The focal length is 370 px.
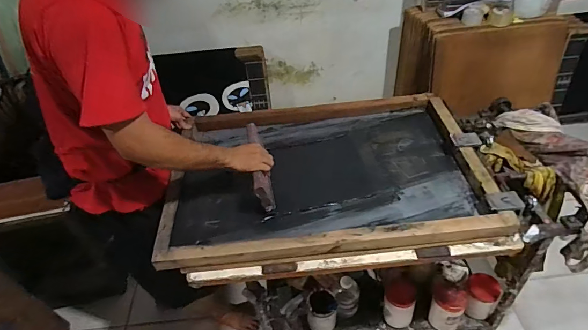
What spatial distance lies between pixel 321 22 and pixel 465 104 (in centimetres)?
93.3

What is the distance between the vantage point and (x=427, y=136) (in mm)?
1181

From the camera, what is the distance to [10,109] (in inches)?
66.83

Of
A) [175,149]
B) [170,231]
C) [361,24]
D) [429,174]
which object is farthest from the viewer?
[361,24]

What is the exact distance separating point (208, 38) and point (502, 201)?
5.764 ft

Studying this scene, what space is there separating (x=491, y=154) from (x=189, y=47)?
5.438 feet

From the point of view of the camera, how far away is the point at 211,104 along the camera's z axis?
2.313m

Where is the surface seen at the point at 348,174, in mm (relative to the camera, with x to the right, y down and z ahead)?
(160, 29, 1087)

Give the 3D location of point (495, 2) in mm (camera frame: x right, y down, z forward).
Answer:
(956, -770, 1768)

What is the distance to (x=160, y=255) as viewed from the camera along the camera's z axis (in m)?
0.895

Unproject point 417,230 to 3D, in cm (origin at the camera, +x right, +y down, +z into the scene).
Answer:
(29.0, 15.3, 87.7)

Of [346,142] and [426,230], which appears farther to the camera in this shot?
[346,142]

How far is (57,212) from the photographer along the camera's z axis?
1.399 meters

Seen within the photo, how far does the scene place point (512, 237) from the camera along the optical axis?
90.7 cm

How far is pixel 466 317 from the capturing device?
132.3cm

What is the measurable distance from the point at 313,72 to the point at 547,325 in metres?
1.740

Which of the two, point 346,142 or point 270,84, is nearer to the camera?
point 346,142

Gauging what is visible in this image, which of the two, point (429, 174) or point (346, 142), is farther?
point (346, 142)

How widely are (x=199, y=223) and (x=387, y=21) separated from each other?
5.788ft

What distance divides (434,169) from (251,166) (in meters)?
0.528

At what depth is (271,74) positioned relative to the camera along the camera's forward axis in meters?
2.332

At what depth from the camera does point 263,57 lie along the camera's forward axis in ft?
7.332

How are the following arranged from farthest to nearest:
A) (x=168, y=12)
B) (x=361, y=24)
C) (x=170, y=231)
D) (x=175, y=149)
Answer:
(x=361, y=24), (x=168, y=12), (x=170, y=231), (x=175, y=149)
